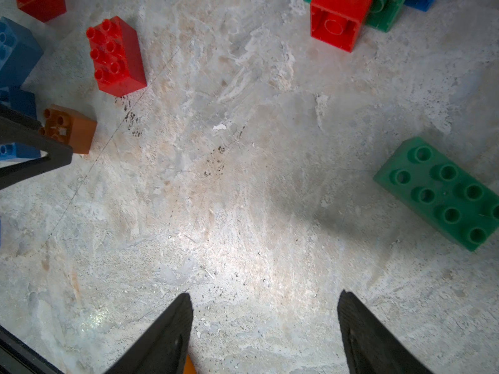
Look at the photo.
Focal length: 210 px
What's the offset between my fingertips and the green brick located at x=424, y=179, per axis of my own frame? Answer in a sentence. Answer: The move that takes the tool tip to the green brick located at x=424, y=179, in its own frame, is 9.9 cm to the right, 3.4 cm up and 5.3 cm forward.
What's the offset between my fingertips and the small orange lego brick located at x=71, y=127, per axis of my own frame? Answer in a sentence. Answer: The move that takes the tool tip to the small orange lego brick located at x=71, y=127, in its own frame, is 16.7 cm to the left, 4.7 cm up and 12.2 cm forward.
